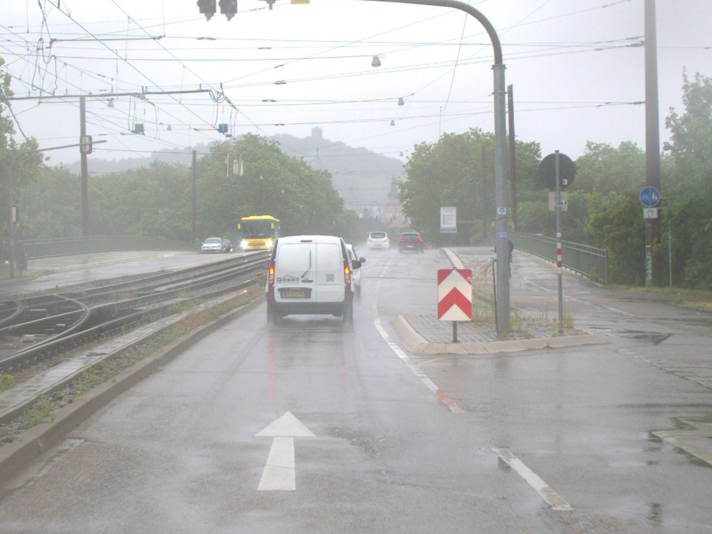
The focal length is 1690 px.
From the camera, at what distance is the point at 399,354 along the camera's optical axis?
977 inches

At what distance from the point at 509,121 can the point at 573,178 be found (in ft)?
10.4

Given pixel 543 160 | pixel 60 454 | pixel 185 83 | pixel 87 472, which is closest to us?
pixel 87 472

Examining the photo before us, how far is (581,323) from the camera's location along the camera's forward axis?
1149 inches

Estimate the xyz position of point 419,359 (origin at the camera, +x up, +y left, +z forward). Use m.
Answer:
(-1.27, -0.87, 23.39)

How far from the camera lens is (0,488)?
10033 millimetres

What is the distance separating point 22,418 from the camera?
13.3 m

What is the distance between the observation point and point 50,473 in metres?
11.6

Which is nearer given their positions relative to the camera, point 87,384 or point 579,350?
point 87,384

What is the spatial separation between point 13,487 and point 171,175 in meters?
16.3

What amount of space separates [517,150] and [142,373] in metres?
9.77

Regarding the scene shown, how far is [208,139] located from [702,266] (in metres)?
28.2

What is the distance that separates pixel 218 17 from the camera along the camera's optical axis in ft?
85.9

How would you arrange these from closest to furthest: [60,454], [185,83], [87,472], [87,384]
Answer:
[87,472] → [60,454] → [87,384] → [185,83]

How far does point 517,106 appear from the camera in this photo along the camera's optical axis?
2665 centimetres

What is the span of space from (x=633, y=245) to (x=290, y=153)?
102 ft

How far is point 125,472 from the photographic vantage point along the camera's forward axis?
11.5m

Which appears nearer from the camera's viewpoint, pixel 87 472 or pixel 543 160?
pixel 87 472

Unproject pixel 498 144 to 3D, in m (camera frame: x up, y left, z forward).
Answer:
(1.78, -2.08, 24.63)

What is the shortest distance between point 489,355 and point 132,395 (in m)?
8.90

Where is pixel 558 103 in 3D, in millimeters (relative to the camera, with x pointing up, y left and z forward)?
(2353, -2927, 24531)

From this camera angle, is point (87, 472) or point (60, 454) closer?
point (87, 472)

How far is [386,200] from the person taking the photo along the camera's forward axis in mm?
24823
